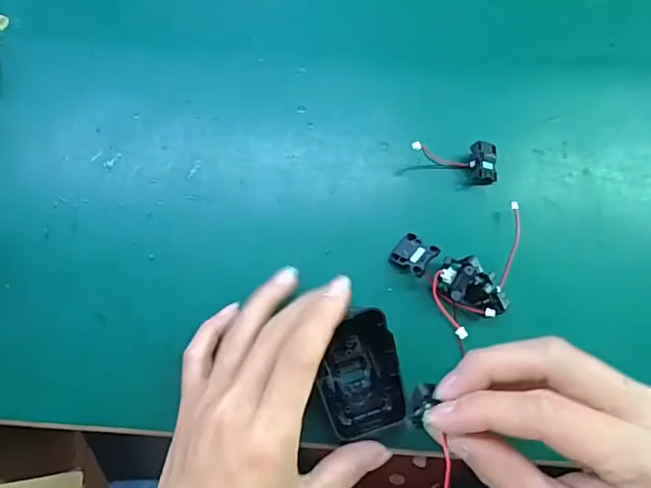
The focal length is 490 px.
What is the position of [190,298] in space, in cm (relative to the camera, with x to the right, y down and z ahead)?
(-8.5, 3.3, 29.6)

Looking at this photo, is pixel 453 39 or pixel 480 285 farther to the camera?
pixel 453 39

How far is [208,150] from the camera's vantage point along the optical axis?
0.306 m

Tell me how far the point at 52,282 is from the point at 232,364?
0.128 m

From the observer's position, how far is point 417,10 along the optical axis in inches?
13.42

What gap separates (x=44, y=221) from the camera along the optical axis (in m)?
0.288

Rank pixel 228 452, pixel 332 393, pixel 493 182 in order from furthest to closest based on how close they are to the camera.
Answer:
pixel 493 182
pixel 332 393
pixel 228 452

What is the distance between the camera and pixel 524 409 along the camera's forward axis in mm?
206

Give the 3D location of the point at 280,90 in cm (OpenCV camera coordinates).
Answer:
(-3.1, -10.3, 31.9)

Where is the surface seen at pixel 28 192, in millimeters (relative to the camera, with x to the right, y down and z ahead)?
(-190, -33, 290)

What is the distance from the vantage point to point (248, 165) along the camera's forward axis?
0.307 meters

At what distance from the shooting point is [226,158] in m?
0.306

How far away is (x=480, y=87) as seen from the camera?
1.093 feet

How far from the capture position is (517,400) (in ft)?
0.684

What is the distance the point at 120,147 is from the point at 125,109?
2.7cm

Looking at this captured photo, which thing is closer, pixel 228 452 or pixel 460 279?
pixel 228 452

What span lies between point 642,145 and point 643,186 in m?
0.029

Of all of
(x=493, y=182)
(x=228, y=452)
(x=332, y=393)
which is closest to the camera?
(x=228, y=452)

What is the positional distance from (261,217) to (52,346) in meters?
0.149

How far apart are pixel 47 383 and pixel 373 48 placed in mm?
301

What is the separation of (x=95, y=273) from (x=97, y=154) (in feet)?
0.253

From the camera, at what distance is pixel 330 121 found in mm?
319

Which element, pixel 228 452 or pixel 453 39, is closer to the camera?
pixel 228 452
